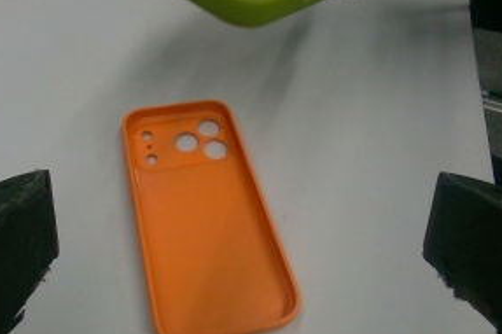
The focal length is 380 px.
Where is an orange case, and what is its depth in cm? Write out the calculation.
Position in the image: (207, 221)
Endpoints: (141, 236), (264, 204)
Apparent size = sqrt((264 - 141)^2 + (236 - 204)^2) = 127 px
Real size: about 7.5 cm
Distance = focal length * real size / apparent size = 380 * 7.5 / 127 = 22.4 cm
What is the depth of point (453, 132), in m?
0.289
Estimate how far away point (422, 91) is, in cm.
31.5
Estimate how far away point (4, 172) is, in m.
0.239
